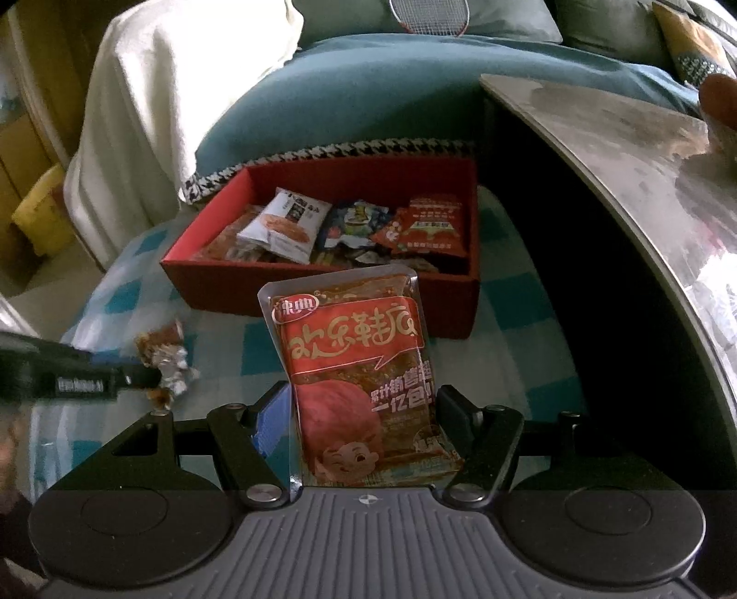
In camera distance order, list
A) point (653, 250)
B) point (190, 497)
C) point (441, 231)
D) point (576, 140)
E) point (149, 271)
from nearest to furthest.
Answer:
point (190, 497) → point (653, 250) → point (576, 140) → point (441, 231) → point (149, 271)

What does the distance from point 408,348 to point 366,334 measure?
0.056 ft

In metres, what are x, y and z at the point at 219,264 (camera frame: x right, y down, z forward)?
(-0.122, -0.039, 0.261)

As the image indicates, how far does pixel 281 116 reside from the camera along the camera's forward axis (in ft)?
1.15

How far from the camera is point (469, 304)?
0.770ft

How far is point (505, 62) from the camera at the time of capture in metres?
0.33

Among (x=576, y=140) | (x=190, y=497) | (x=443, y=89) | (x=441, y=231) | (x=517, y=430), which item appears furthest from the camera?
(x=443, y=89)

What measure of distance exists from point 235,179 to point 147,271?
0.17m

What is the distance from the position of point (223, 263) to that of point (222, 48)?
0.35 metres

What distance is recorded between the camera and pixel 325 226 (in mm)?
353

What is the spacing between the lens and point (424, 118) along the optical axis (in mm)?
352

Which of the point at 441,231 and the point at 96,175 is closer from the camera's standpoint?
the point at 441,231

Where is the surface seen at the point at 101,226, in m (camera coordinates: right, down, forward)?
(-0.463, -0.150, 0.449)

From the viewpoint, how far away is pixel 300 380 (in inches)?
5.02

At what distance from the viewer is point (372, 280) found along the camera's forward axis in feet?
0.44

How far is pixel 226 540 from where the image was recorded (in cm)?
4.2

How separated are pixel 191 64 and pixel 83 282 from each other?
0.91m

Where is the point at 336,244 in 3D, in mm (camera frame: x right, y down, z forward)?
(-32, -67, 332)

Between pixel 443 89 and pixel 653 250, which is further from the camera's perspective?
pixel 443 89

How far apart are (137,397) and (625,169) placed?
1.438 ft

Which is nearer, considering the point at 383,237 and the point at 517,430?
the point at 517,430

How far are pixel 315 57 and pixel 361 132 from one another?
0.30 meters

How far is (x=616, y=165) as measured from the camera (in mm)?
168
